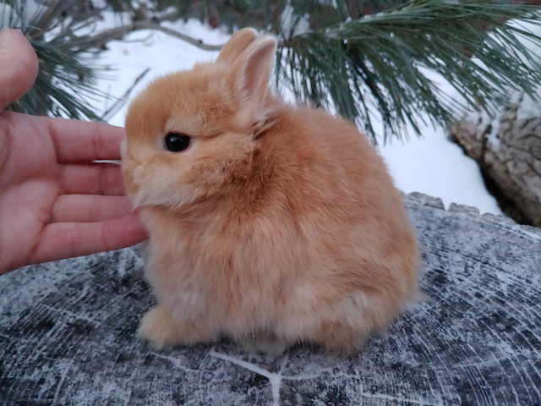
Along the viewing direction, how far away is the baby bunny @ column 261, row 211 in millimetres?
Approximately 305 mm.

